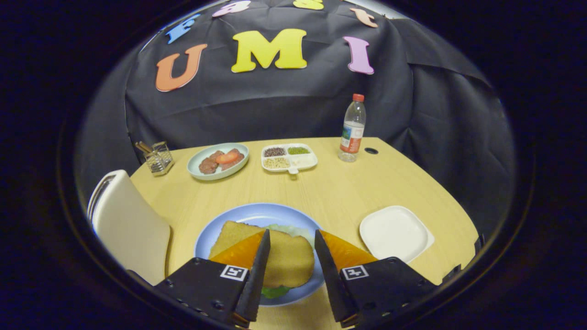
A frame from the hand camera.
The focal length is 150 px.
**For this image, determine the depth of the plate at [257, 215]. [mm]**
249 mm.

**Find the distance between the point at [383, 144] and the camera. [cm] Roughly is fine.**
61 cm.

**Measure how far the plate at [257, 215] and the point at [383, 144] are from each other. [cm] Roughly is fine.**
64 cm.

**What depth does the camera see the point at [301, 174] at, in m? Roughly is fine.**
0.39 m.

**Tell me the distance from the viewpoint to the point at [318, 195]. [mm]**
321 mm.

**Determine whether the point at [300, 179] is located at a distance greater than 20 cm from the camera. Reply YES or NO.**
YES.

